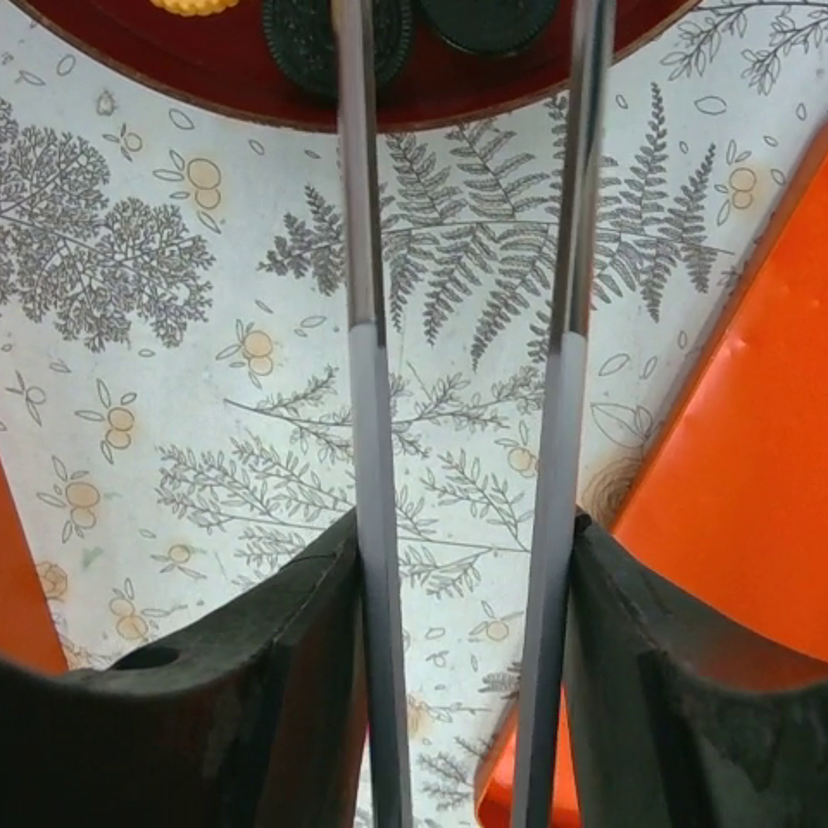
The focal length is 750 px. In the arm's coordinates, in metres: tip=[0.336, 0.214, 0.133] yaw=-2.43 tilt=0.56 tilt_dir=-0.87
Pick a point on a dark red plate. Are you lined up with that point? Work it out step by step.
Dark red plate: pixel (197, 56)
Spot straight below the gripper: (467, 362)
Offset right in the picture: about -0.084 m
Offset up in the picture: about 0.102 m
Picture right, in the arm's axes = (cos(yaw), sin(yaw)) = (cos(-2.43), sin(-2.43)) = (-0.757, -0.653)
Picture up, in the arm's axes = (-sin(yaw), cos(yaw)) = (0.653, -0.757)
Move = offset right * picture right + offset up * picture up = -0.084 * (-0.757, -0.653) + 0.102 * (0.653, -0.757) = (0.130, -0.022) m
New position = tip + move = (0.336, 0.214) + (0.130, -0.022) = (0.466, 0.192) m
Length of the move = sqrt(0.130^2 + (-0.022)^2) = 0.132 m
Lined up (within 0.02 m)? 0.132 >= 0.02, so no
